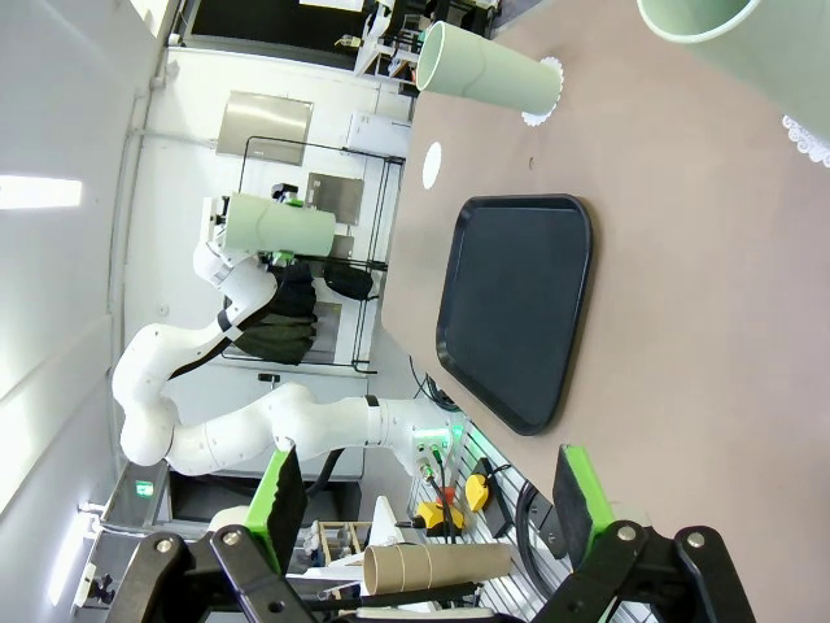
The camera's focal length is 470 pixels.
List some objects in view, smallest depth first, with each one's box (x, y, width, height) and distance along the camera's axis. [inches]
- black plastic tray: [437, 195, 154, 240]; 22.4 in
- brown cardboard tube: [364, 544, 148, 50]; 27.0 in
- green exit sign: [135, 480, 18, 18]; 172.2 in

